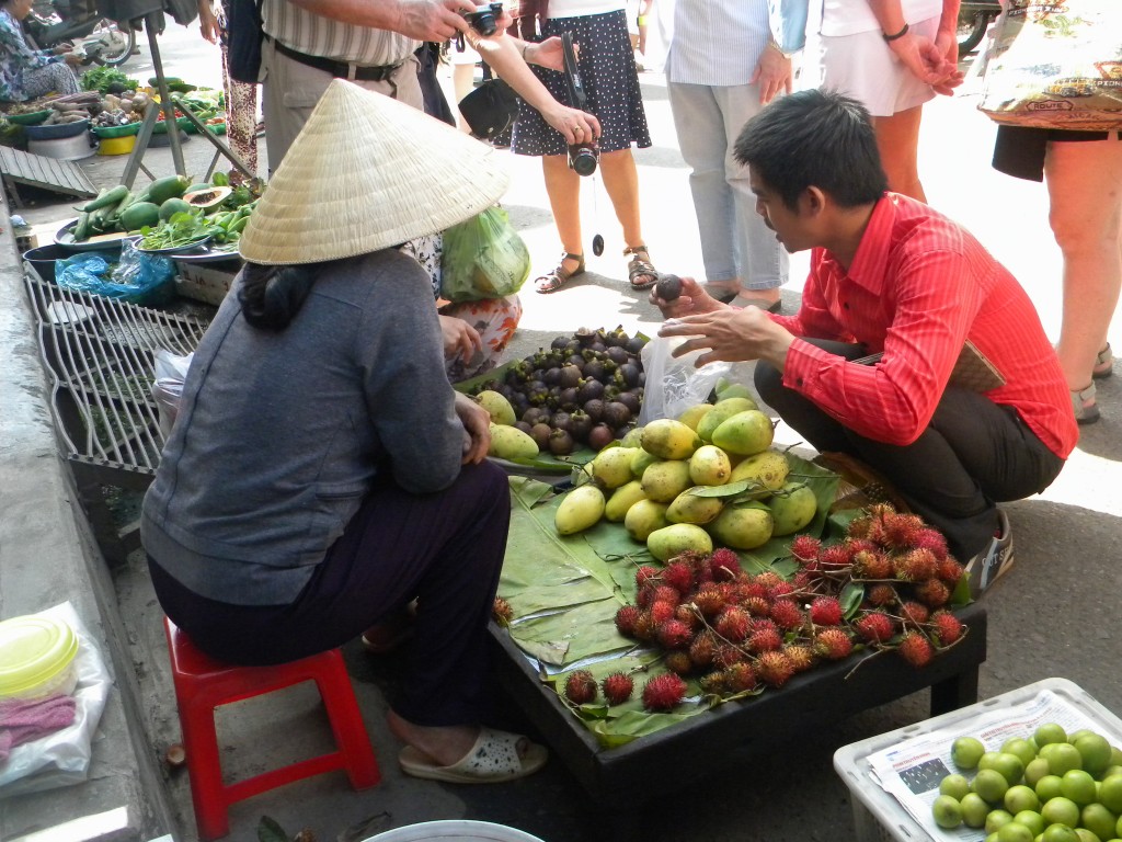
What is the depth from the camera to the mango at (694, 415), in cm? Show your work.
Edge pixels: (707, 403), (690, 428)
Physical size across the line of sight ≈ 8.4 cm
Size in the image = √((707 - 690)² + (428 - 403)²) = 30 px
Focal length ≈ 1060 px
Depth = focal length × physical size / size in the image = 1060 × 8.4 / 30 = 296.8 cm
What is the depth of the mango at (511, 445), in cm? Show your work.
Edge pixels: (490, 439), (538, 449)
Physical size across the line of sight ≈ 14.5 cm
Size in the image = √((538 - 490)² + (449 - 439)²) = 49 px
Depth = focal length × physical size / size in the image = 1060 × 14.5 / 49 = 313.7 cm
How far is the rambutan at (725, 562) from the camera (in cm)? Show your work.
Edge pixels: (725, 548), (725, 581)
Physical size across the line of sight ≈ 7.3 cm
Size in the image = 581 - 548 = 33 px
Depth = focal length × physical size / size in the image = 1060 × 7.3 / 33 = 234.5 cm
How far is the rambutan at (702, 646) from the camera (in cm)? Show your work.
Edge pixels: (703, 631), (703, 667)
Physical size across the line of sight ≈ 7.2 cm
Size in the image = 667 - 631 = 36 px
Depth = focal length × physical size / size in the image = 1060 × 7.2 / 36 = 212.0 cm
